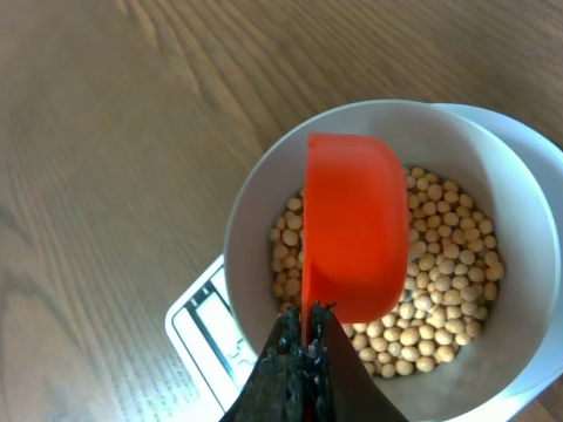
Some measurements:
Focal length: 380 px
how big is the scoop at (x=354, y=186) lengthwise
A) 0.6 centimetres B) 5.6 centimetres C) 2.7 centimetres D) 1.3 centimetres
B
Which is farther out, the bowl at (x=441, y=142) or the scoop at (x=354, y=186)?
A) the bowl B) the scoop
A
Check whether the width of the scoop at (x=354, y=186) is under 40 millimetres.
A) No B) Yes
B
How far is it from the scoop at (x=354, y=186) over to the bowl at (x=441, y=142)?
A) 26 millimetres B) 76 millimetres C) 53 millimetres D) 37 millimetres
B
